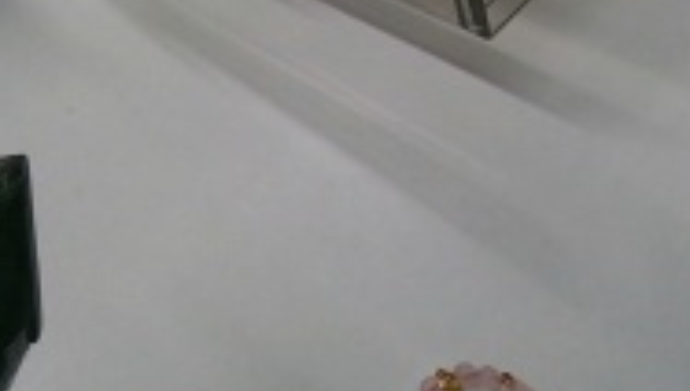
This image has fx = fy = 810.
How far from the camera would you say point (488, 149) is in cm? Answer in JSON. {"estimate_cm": 19.4}
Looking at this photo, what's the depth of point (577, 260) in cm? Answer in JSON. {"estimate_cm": 17.0}
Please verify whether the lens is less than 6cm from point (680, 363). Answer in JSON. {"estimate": false}
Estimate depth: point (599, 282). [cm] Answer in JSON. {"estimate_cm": 16.5}
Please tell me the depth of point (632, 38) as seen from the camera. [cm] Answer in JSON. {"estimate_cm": 20.5}
